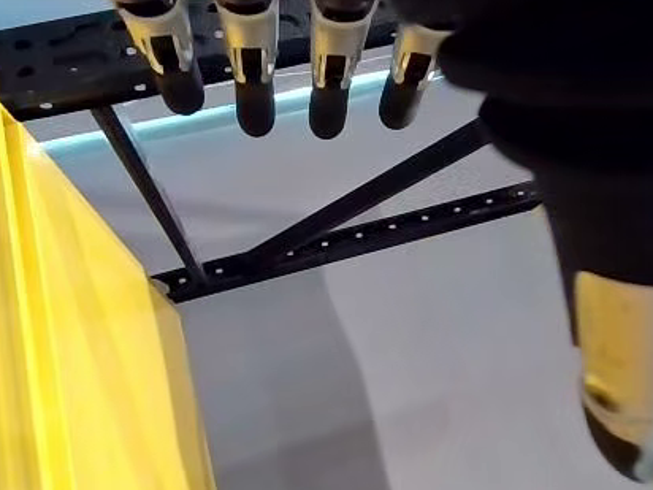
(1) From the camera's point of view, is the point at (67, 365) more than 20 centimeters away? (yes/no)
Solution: yes
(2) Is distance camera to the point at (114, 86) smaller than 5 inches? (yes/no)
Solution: no
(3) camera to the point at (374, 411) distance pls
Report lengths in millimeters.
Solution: 891 millimeters
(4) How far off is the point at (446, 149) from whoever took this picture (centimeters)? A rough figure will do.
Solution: 58 centimeters
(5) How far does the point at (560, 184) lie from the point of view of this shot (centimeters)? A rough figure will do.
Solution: 7 centimeters
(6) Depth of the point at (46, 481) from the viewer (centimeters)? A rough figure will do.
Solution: 20 centimeters
